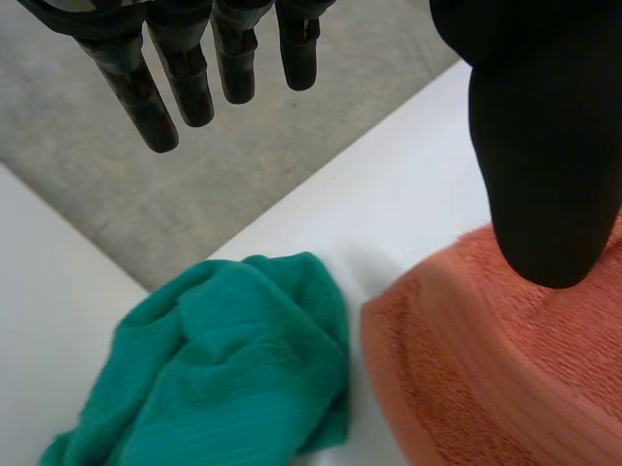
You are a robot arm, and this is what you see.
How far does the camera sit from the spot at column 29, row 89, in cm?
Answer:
46 centimeters
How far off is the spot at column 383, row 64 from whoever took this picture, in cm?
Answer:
56 centimeters
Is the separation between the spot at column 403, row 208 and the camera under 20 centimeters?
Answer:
No
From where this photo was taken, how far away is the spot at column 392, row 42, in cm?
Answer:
55 centimeters
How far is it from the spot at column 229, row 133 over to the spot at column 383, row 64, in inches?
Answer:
10 inches
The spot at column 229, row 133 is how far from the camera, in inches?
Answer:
21 inches
